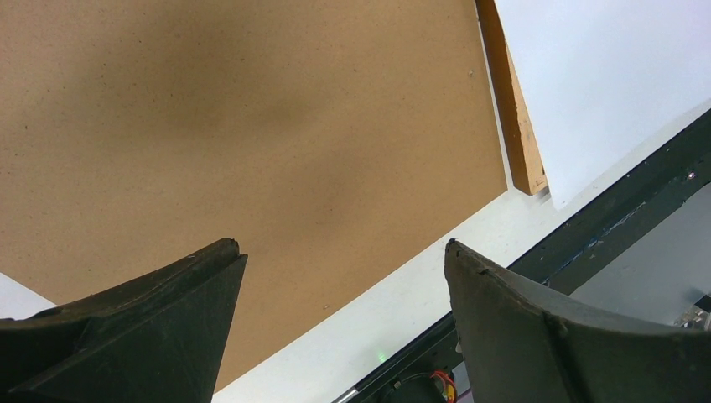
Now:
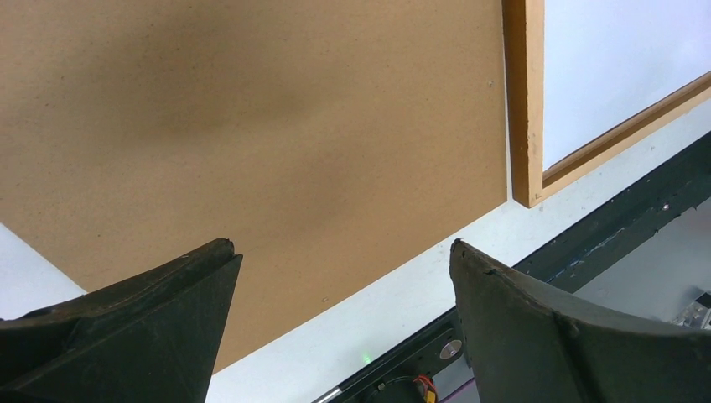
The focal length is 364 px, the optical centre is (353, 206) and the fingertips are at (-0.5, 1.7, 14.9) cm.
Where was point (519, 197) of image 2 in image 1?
[520, 185]
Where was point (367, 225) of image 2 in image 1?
[359, 230]
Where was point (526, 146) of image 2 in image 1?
[519, 133]
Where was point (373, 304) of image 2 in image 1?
[378, 306]
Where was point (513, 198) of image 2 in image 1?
[514, 186]
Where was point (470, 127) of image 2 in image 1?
[455, 120]
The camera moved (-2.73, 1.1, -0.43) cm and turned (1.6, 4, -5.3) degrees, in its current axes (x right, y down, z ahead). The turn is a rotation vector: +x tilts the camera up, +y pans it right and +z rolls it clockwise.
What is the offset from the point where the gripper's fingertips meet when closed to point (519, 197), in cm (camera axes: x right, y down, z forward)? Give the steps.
In image 1: (520, 185)
Lens distortion: small
Corrected for the turn = (520, 185) rotated by (-1.6, -4, 5.3) degrees = (491, 210)
Disparity in x = 491 - 519 = -28 px
Pixels from centre = 491 - 353 = 138 px
Depth = (focal length × move right - pixels from centre × move ahead) / disparity = (364 × (-2.73) - 138 × (-0.43)) / (-28) = (-993.72 - (-59.34)) / (-28) = -934.38 / (-28) = 33.4 cm
Right of the camera = (x - centre x) × depth / focal length = (519 - 353) × 33.4 / 364 = 15.2 cm
Down from the camera = (y - centre y) × depth / focal length = (197 - 206) × 33.4 / 364 = -0.8 cm
From the fingertips = (right, down, depth) - fingertips = (15.2, -0.8, 33.4) - (-0.5, 1.7, 14.9) = (15.7, -2.5, 18.5) cm
Between the fingers? no
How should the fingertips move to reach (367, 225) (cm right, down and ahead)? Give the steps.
In image 1: (359, 230)
Lens distortion: small
Corrected for the turn = (359, 230) rotated by (-1.6, -4, 5.3) degrees = (331, 240)
Disparity in x = 331 - 367 = -36 px
Pixels from centre = 331 - 353 = -22 px
Depth = (focal length × move right - pixels from centre × move ahead) / disparity = (364 × (-2.73) - (-22) × (-0.43)) / (-36) = (-993.72 - 9.46) / (-36) = -1003.18 / (-36) = 27.9 cm
Right of the camera = (x - centre x) × depth / focal length = (367 - 353) × 27.9 / 364 = 1.1 cm
Down from the camera = (y - centre y) × depth / focal length = (225 - 206) × 27.9 / 364 = 1.5 cm
From the fingertips = (right, down, depth) - fingertips = (1.1, 1.5, 27.9) - (-0.5, 1.7, 14.9) = (1.6, -0.2, 13.0) cm
Between the fingers? no
